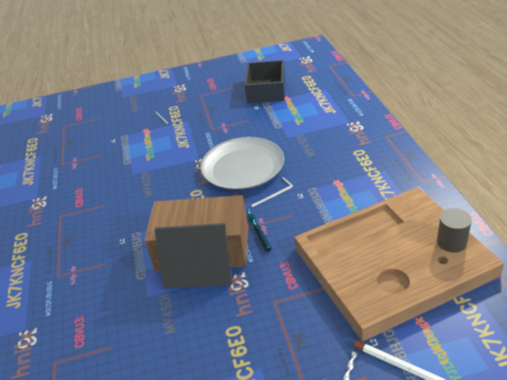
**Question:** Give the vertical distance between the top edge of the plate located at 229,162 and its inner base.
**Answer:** 1.3 cm

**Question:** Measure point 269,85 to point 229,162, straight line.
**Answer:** 21.7 cm

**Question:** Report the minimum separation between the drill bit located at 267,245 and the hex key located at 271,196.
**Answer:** 1.4 cm

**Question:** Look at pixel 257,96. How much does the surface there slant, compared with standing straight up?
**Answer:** 0 deg

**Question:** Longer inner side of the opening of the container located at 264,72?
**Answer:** 9.0 cm

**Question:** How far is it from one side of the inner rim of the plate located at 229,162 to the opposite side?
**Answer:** 14.5 cm

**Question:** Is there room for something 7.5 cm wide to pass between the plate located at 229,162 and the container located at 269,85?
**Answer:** Yes

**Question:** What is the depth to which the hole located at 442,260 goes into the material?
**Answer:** 1.1 cm

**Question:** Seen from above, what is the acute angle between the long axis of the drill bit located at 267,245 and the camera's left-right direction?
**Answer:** 71 deg

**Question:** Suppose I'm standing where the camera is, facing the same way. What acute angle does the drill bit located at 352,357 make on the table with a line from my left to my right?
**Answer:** 67 deg

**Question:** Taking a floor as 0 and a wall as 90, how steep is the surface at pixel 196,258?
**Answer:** 66 deg

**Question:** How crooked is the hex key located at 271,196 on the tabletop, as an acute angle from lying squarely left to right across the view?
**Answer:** 32 deg

